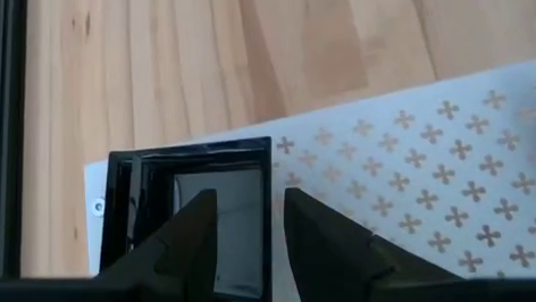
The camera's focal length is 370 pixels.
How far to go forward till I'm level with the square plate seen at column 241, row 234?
0.018 m
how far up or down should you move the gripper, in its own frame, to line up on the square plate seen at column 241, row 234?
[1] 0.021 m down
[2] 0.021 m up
1
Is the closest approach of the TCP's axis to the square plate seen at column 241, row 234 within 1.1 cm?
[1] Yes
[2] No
2
